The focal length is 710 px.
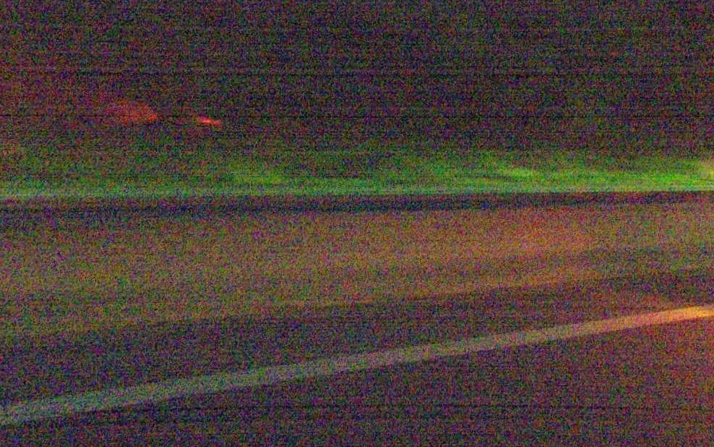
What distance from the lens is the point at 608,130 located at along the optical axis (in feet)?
132

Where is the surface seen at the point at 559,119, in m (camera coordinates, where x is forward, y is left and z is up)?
(37.41, -10.97, 5.37)

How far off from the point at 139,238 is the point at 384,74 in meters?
32.7

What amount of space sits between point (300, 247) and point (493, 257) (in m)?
2.17

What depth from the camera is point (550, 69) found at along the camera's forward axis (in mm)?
35609

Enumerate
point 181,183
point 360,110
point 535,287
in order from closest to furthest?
point 535,287 → point 181,183 → point 360,110

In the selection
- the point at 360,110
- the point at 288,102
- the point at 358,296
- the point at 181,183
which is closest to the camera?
the point at 358,296

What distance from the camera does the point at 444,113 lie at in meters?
33.3

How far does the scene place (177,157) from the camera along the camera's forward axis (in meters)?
27.3

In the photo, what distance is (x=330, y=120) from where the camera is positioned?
31682mm

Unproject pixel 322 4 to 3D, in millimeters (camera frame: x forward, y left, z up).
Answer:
(42749, 2079, 12762)

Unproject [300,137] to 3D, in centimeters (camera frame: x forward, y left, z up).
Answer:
(3065, 238, 353)

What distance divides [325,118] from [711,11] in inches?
1964

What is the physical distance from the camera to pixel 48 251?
19.1 feet

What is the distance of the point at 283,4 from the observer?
41.2 m

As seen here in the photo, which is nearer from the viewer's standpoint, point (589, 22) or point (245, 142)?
point (245, 142)

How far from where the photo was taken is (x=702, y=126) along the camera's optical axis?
44023 millimetres

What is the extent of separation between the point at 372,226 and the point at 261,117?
2363 cm

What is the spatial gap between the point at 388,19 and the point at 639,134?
1664 cm

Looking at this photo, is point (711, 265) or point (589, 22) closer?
point (711, 265)

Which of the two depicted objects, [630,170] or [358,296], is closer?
[358,296]

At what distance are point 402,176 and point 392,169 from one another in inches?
81.7

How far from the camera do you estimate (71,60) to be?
30561mm
